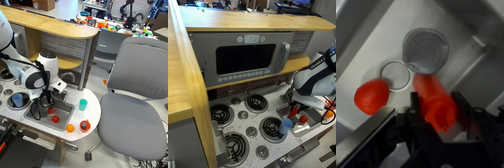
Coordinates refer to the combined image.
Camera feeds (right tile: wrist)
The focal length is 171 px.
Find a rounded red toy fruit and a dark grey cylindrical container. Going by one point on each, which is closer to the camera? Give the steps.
Rounded red toy fruit: at (372, 96), depth ≈ 20.4 cm
Dark grey cylindrical container: at (425, 52), depth ≈ 15.0 cm
Compare the depths: 15.0 < 20.4
Answer: dark grey cylindrical container
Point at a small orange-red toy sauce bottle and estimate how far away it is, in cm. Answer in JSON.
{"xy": [435, 100], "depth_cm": 14.4}
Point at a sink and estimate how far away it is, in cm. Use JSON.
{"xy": [383, 42], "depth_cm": 21.3}
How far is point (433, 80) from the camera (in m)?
0.178
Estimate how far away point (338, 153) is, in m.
0.085
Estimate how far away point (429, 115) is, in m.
0.143
